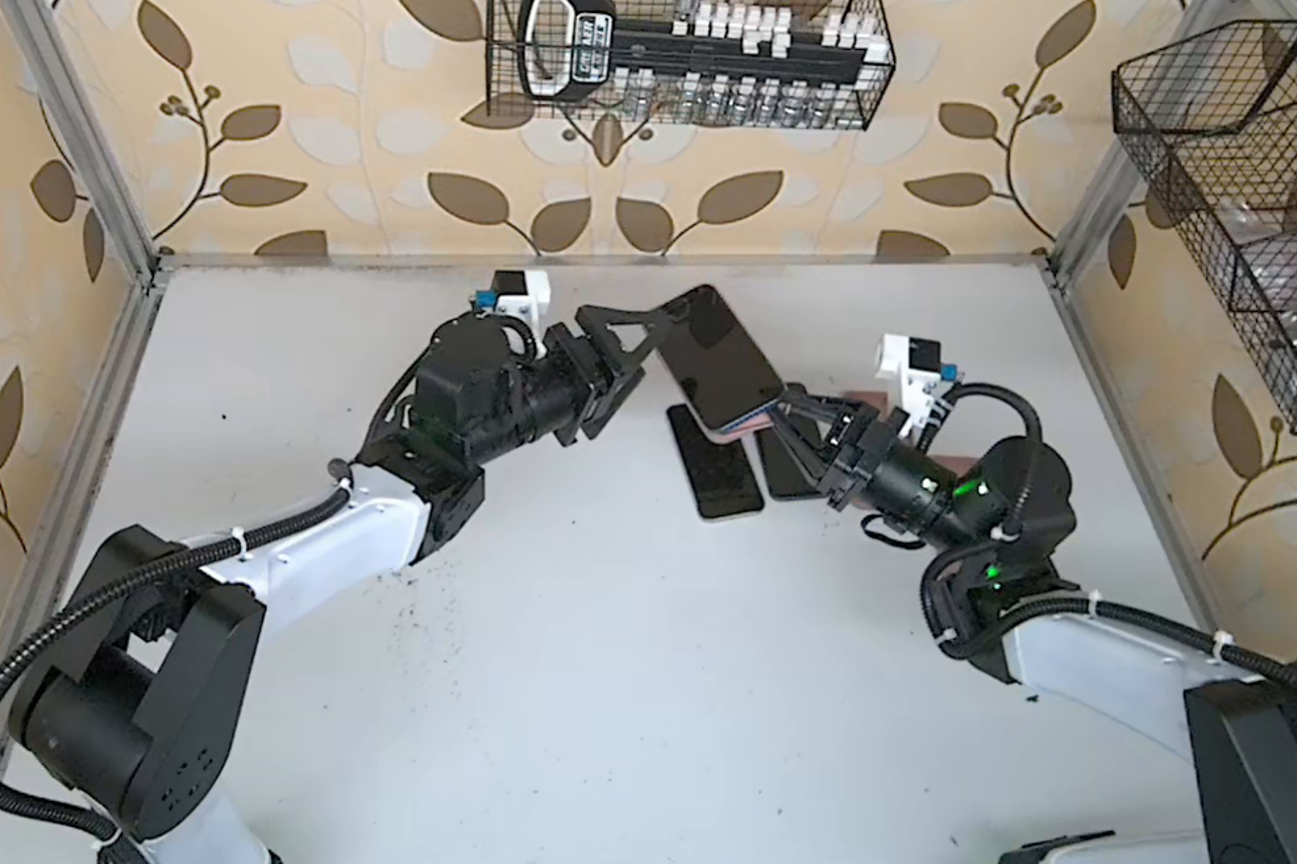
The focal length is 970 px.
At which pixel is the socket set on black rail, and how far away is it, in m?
(715, 54), 0.838 m
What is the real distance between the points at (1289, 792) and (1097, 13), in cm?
81.7
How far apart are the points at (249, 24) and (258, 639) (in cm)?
74.1
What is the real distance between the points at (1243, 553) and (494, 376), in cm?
81.1
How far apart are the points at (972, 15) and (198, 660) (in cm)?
94.4
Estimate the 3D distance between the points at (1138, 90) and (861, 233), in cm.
39.2
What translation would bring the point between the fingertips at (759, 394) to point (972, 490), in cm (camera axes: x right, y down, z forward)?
11.3, 6.0, -13.2
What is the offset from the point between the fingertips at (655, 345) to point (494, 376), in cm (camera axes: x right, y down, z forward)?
-12.7, 2.3, -14.5
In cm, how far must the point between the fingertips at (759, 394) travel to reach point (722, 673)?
28.7
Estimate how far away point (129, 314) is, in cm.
124.6
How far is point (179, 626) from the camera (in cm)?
50.8
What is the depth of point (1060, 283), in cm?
124.6
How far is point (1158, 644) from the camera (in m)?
0.544
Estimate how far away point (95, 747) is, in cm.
46.5
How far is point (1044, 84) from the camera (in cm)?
106.3
